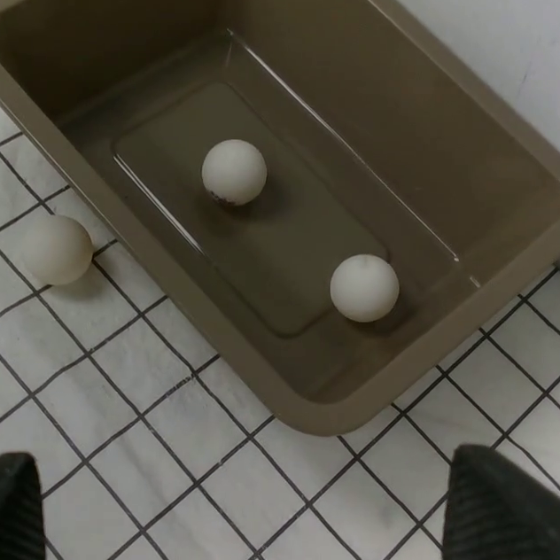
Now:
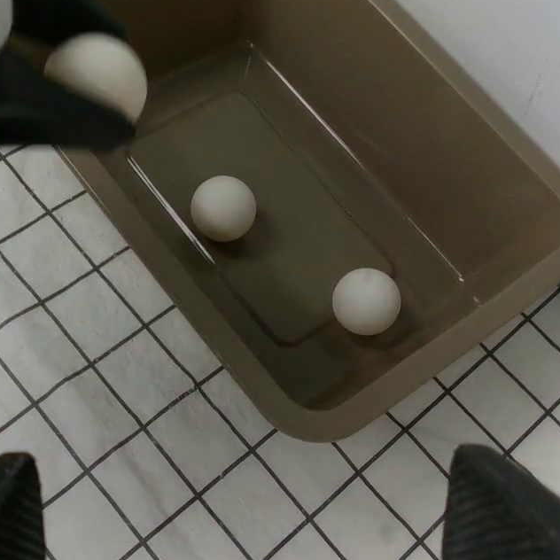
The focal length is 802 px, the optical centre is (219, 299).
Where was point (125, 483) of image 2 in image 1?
[124, 472]
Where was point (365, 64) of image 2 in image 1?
[357, 47]
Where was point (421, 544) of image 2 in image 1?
[420, 527]
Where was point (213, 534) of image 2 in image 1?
[213, 521]
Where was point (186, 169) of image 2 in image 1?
[173, 163]
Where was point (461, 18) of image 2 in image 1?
out of view
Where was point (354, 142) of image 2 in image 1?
[348, 126]
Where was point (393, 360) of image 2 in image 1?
[390, 344]
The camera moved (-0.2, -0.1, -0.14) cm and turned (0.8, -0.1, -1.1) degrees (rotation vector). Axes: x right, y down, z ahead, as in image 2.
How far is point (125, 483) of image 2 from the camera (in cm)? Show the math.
In image 1: (124, 472)
Lens distortion: small
With the camera's turn undone = (124, 472) rotated by (-0.8, 0.1, 1.1) degrees = (122, 482)
Disparity in x = 122 - 125 = -3 px, too small to triangulate
Depth ≈ 43.1 cm
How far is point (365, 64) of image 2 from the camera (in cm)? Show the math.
In image 1: (357, 47)
Lens distortion: small
With the camera's turn undone = (357, 47) rotated by (-0.8, 0.1, 1.1) degrees = (363, 62)
Disparity in x = 363 - 365 = -2 px, too small to triangulate
Depth ≈ 50.2 cm
